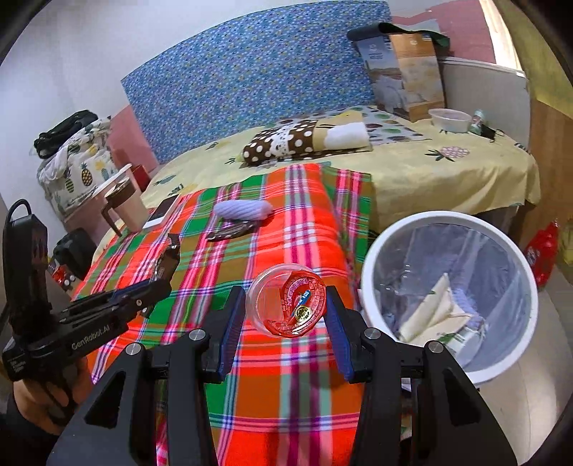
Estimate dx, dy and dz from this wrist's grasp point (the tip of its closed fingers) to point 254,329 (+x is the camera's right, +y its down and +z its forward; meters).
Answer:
(-0.028, 0.058, 0.083)

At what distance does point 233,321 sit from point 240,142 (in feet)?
4.12

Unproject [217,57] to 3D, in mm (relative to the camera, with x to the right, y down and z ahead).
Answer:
(-398, -1141, 1003)

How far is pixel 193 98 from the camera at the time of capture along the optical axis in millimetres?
1174

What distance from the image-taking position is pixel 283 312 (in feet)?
0.36

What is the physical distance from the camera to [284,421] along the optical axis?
134mm

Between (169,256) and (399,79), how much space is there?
121.3 cm

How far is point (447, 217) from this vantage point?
25.4 centimetres

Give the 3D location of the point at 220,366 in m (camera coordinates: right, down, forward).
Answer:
(-0.021, 0.044, 0.064)

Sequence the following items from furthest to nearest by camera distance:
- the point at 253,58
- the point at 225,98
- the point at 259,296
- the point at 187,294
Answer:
the point at 225,98, the point at 253,58, the point at 187,294, the point at 259,296

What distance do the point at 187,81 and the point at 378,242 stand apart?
1.52 metres

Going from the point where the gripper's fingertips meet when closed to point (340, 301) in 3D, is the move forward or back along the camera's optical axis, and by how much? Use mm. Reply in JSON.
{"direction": "back", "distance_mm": 27}

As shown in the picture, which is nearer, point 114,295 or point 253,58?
point 114,295

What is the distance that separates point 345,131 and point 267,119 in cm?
81.8

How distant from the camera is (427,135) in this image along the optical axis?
2.273 ft

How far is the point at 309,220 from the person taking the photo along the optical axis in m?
0.32

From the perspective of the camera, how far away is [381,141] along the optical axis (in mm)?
732

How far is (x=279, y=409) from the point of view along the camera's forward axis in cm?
14.3

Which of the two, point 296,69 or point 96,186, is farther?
point 296,69

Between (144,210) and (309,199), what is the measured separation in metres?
0.44

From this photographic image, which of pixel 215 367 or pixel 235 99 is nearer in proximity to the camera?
pixel 215 367

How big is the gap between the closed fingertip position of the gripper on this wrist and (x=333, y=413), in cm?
11.1

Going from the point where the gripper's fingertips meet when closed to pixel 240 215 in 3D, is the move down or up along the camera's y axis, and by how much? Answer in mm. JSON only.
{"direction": "up", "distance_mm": 73}

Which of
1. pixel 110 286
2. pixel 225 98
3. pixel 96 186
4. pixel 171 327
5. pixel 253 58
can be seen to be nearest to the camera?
pixel 171 327

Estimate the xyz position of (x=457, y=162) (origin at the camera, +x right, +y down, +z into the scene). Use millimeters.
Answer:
(544, -232, 486)

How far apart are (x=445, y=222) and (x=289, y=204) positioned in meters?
0.25

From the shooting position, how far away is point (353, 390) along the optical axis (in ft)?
0.47
